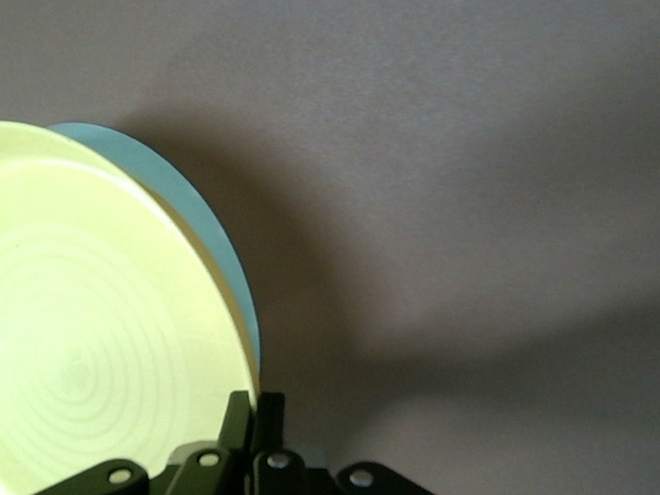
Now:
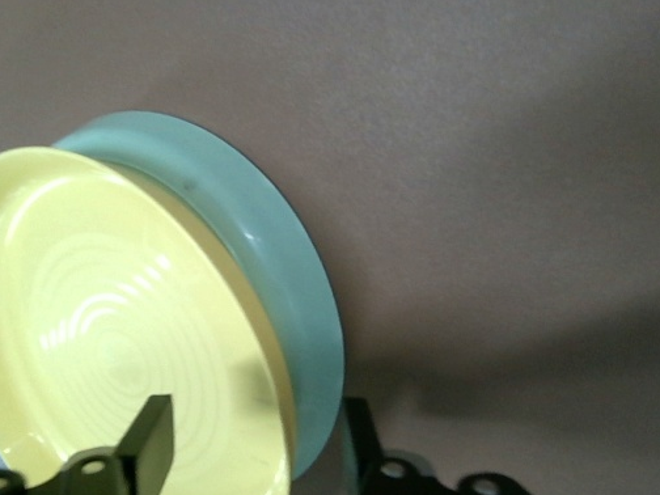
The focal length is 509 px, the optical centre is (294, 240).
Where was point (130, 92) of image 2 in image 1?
[75, 105]
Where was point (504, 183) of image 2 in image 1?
[385, 201]
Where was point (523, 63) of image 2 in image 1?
[398, 102]
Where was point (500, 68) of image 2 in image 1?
[381, 105]
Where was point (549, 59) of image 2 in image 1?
[417, 100]
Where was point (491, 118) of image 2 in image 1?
[375, 146]
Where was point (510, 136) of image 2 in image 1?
[389, 162]
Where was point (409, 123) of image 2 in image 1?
[310, 147]
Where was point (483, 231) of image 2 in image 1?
[370, 241]
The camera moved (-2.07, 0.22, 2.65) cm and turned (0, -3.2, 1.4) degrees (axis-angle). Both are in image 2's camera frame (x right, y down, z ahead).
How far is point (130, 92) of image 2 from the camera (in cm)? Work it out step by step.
In image 1: (75, 105)
Lens distortion: small
Corrected for the turn = (75, 105) rotated by (0, 3.2, -1.4) degrees = (105, 113)
Disparity in x = 105 - 130 = -25 px
Pixels from centre = 105 - 294 = -189 px
Depth = (focal length * move right - pixels from centre * move ahead) / disparity = (509 * (-2.07) - (-189) * 2.65) / (-25) = (-1053.63 - (-500.85)) / (-25) = -552.78 / (-25) = 22.1 cm
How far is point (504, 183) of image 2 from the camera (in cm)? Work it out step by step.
In image 1: (385, 201)
Lens distortion: small
Corrected for the turn = (385, 201) rotated by (0, 3.2, -1.4) degrees = (414, 198)
Disparity in x = 414 - 504 = -90 px
Pixels from centre = 414 - 294 = 120 px
Depth = (focal length * move right - pixels from centre * move ahead) / disparity = (509 * (-2.07) - 120 * 2.65) / (-90) = (-1053.63 - 318) / (-90) = -1371.63 / (-90) = 15.2 cm
